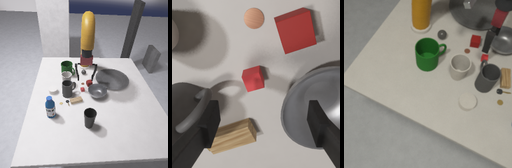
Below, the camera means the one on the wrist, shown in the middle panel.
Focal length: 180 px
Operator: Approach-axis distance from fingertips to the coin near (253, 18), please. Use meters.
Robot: 0.088m
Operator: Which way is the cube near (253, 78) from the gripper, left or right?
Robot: left
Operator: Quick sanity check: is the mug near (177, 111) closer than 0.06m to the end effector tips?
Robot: no
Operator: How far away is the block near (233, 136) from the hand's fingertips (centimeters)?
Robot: 13.2cm
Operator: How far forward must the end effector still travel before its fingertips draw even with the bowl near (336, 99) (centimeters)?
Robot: 9.2cm
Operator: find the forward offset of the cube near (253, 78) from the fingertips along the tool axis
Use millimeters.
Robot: 70mm
